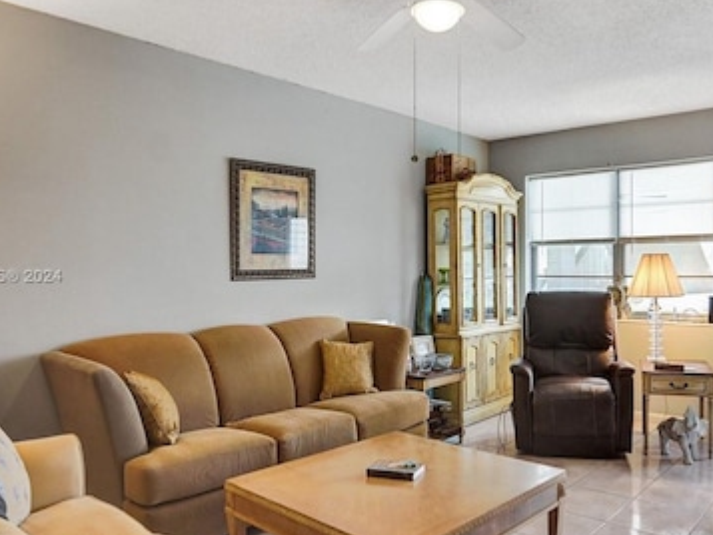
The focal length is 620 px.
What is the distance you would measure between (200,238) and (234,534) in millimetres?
1960

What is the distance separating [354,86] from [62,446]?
9.64ft

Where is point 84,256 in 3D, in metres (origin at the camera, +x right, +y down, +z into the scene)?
(-1.39, -0.05, 3.49)

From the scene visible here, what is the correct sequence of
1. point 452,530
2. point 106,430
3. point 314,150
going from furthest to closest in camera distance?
point 314,150 > point 106,430 > point 452,530

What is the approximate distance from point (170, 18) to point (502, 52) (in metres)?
1.78

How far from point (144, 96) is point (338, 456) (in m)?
2.31

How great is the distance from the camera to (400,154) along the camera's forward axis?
5.12 metres

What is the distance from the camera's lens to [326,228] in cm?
459

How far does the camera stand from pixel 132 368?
3.36 metres

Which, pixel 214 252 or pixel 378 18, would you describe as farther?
pixel 214 252

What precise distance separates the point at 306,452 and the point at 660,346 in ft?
9.57

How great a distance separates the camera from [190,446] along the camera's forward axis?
302cm

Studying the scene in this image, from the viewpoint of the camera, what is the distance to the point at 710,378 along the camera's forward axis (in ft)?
12.8

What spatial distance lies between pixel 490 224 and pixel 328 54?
7.42 feet

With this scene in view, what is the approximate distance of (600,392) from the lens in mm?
3950

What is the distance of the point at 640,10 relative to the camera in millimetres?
2882

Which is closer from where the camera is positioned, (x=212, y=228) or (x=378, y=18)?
(x=378, y=18)

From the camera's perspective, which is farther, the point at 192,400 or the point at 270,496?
the point at 192,400

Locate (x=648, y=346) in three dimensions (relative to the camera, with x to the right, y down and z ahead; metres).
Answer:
(2.47, 0.67, 4.94)

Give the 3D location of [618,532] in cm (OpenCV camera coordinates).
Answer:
(129, 130, 287)

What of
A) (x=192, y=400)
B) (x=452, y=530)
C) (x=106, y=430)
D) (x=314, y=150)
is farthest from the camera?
(x=314, y=150)

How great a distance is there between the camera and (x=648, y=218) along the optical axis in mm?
5008

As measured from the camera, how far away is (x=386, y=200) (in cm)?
499
